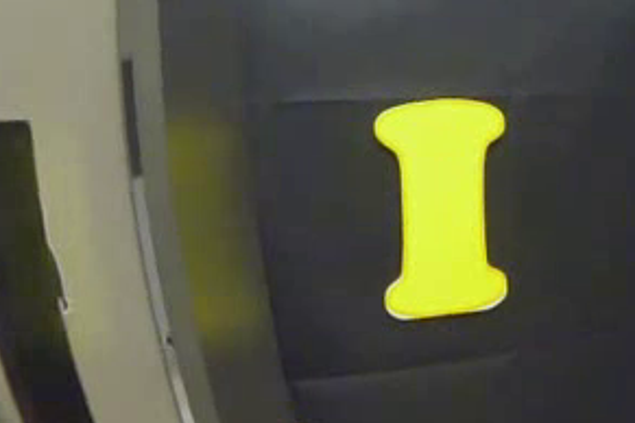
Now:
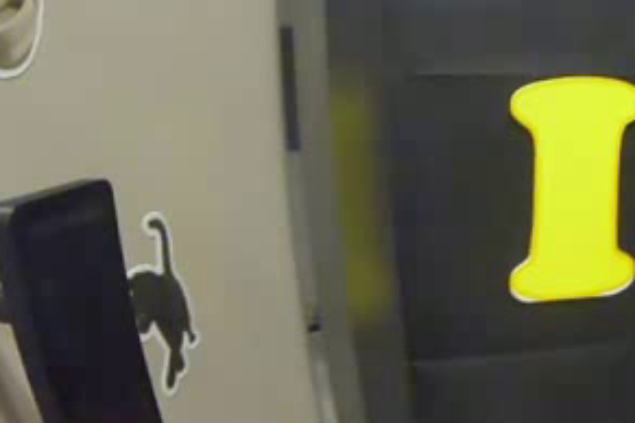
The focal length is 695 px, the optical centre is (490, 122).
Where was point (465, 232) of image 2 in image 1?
[336, 253]
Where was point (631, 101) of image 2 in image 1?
[493, 121]
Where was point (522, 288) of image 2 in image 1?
[397, 306]
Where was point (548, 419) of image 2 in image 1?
out of view
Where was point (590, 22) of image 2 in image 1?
[451, 46]
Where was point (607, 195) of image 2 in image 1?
[475, 212]
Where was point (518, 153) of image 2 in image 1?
[385, 175]
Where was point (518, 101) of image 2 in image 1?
[382, 124]
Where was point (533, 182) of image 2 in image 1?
[401, 202]
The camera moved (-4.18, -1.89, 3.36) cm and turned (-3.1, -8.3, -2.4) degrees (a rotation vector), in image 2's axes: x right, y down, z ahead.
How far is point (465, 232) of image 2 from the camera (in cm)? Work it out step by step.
Same point in image 1: (336, 253)
Lens distortion: too large to triangulate
Depth ≈ 79.8 cm
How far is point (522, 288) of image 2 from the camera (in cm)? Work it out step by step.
Same point in image 1: (397, 306)
Lens distortion: too large to triangulate
Depth ≈ 81.7 cm
